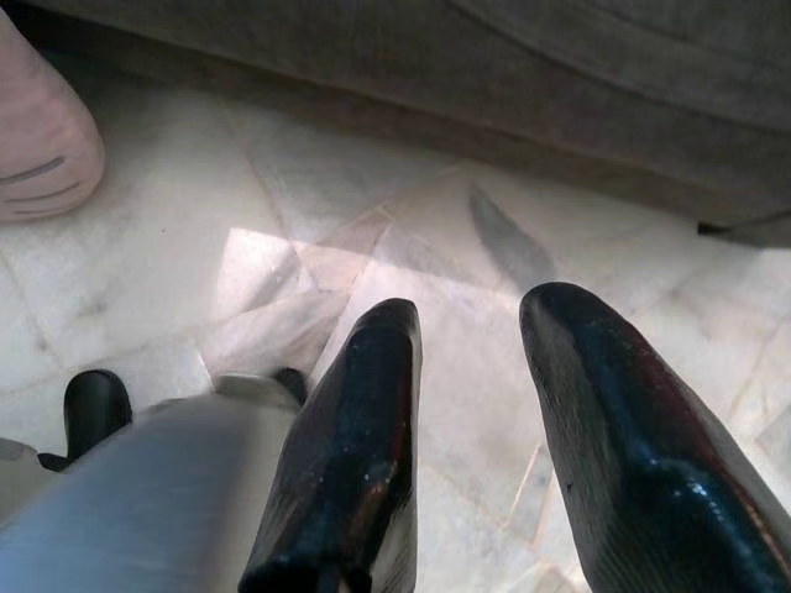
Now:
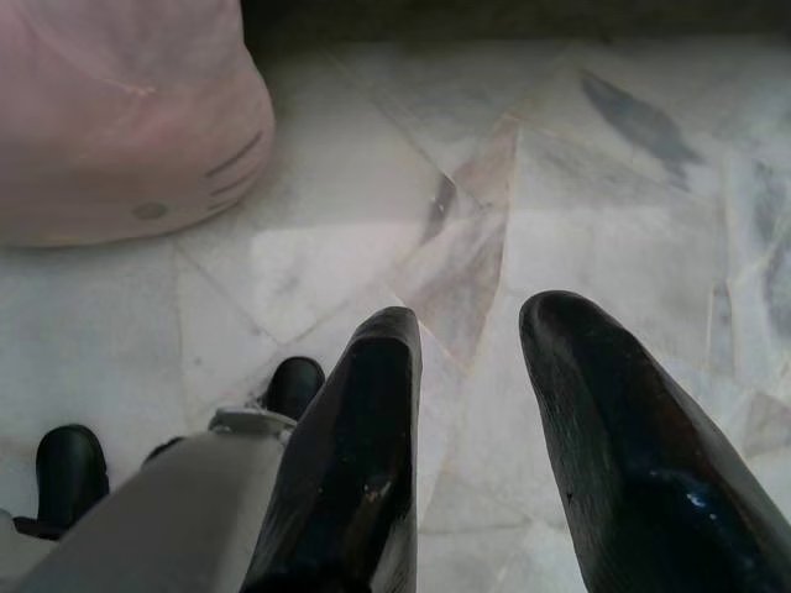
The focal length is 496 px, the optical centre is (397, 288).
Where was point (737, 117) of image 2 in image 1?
[622, 278]
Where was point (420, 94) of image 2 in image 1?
[301, 164]
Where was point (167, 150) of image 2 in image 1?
out of view
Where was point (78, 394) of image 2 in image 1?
out of view
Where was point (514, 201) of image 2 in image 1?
[356, 295]
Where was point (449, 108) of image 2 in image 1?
[324, 185]
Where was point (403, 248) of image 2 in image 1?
[224, 308]
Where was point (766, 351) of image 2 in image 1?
hidden
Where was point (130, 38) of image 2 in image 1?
out of view
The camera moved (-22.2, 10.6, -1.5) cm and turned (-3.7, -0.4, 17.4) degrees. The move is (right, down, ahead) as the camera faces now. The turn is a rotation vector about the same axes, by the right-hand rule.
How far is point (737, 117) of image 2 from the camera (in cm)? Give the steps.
Same point in image 1: (622, 278)
Lens distortion: small
Corrected for the turn = (622, 278) rotated by (3.7, 0.4, -17.4) degrees = (610, 178)
Parallax in x = 610 - 737 = -127 px
Pixels from centre = 610 - 397 = 213 px
Depth = (focal length * move right - pixels from centre * move ahead) / parallax = (496 * (-22.2) - 213 * (-1.5)) / (-127) = (-11011.2 - (-319.5)) / (-127) = -10691.7 / (-127) = 84.2 cm
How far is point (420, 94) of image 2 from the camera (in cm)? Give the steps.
Same point in image 1: (301, 164)
Lens distortion: small
Corrected for the turn = (301, 164) rotated by (3.7, 0.4, -17.4) degrees = (265, 165)
Parallax in x = 265 - 420 = -155 px
Pixels from centre = 265 - 397 = -132 px
Depth = (focal length * move right - pixels from centre * move ahead) / parallax = (496 * (-22.2) - (-132) * (-1.5)) / (-155) = (-11011.2 - 198) / (-155) = -11209.2 / (-155) = 72.3 cm
